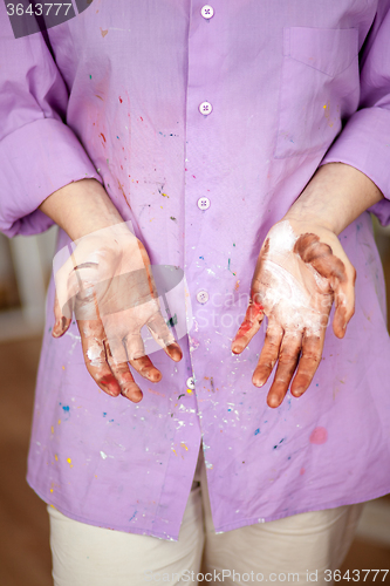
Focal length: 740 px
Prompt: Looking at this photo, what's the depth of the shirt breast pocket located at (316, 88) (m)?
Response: 0.807 m

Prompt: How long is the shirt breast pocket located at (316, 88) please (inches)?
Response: 5.5 in

